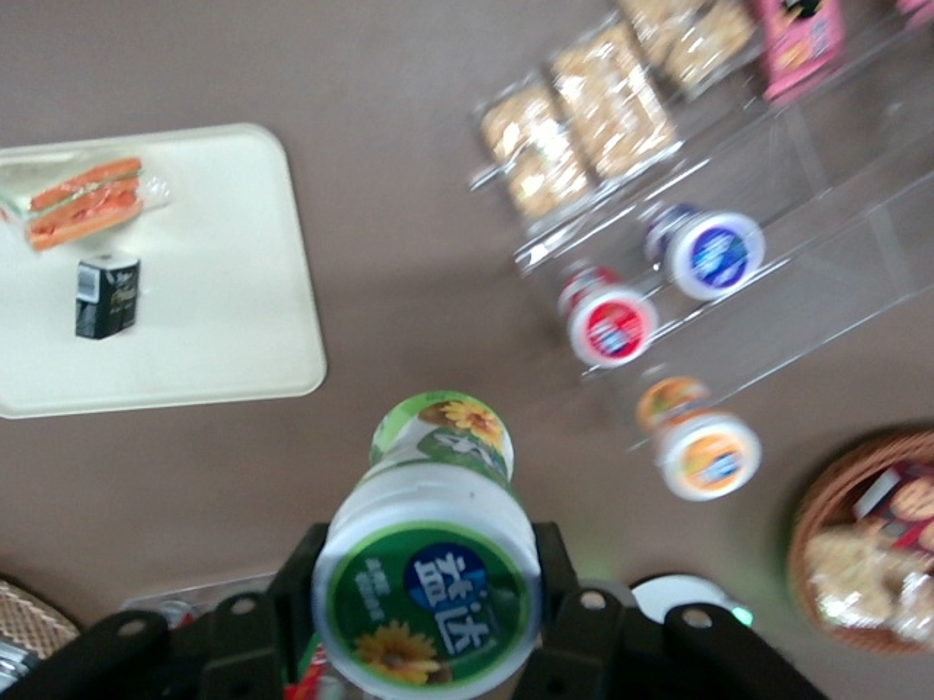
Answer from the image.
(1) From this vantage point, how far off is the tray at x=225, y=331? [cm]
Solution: 57.4 cm or so.
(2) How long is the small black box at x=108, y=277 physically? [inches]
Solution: Best guess, 3.1 in.
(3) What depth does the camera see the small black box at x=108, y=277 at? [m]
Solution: Roughly 0.508 m.
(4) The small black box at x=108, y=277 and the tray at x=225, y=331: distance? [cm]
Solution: That's roughly 11.3 cm.
